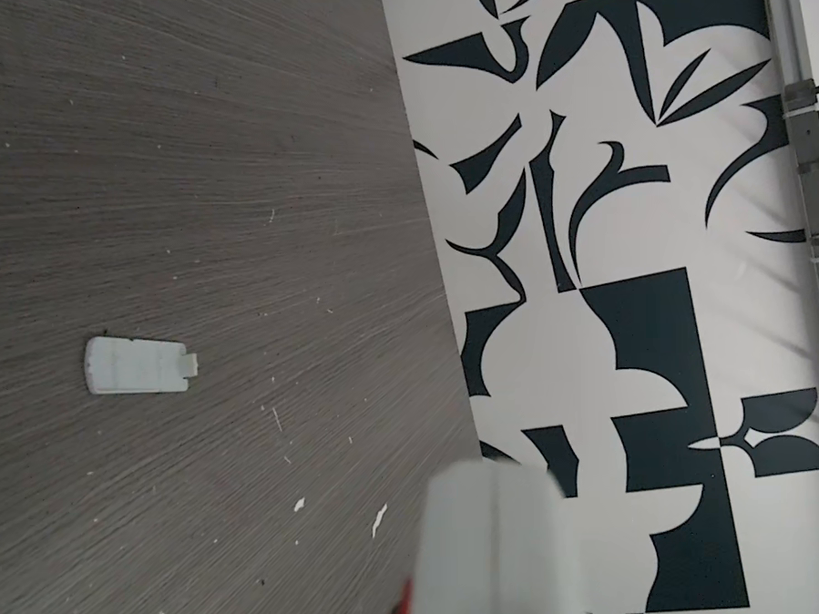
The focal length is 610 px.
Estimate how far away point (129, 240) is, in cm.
32.0
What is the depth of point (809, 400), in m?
0.741
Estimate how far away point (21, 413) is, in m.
0.253
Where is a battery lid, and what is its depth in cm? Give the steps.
Pixel: (139, 368)
Edge pixels: (84, 365), (198, 365)
Apparent size = 198 − 84 = 114 px
Actual size ≈ 5.8 cm
Distance = focal length × actual size / apparent size = 610 × 5.8 / 114 = 31.0 cm
